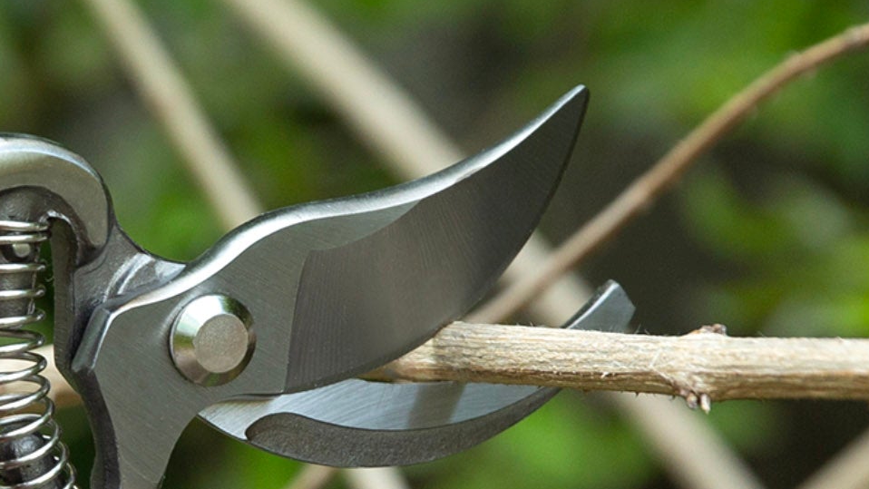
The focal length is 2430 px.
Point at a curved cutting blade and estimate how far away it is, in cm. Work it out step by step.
Position in the image: (399, 412)
Opposite edges: (217, 429), (629, 327)
Apparent span = √((629 - 217)² + (429 - 327)²) = 424 px
Actual span ≈ 6.6 cm
Depth = focal length × actual span / apparent span = 2430 × 6.6 / 424 = 37.8 cm
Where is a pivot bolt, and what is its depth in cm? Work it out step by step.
Position in the image: (212, 340)
Opposite edges: (198, 386), (227, 297)
Apparent span = √((227 - 198)² + (386 - 297)²) = 94 px
Actual span ≈ 1.4 cm
Depth = focal length × actual span / apparent span = 2430 × 1.4 / 94 = 36.2 cm
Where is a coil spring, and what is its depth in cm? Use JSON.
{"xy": [19, 384], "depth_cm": 35.2}
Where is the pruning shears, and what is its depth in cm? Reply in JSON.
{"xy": [200, 333], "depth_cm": 35.9}
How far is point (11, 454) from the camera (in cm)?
35.3
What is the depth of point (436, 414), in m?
0.38
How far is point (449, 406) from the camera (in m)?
0.38
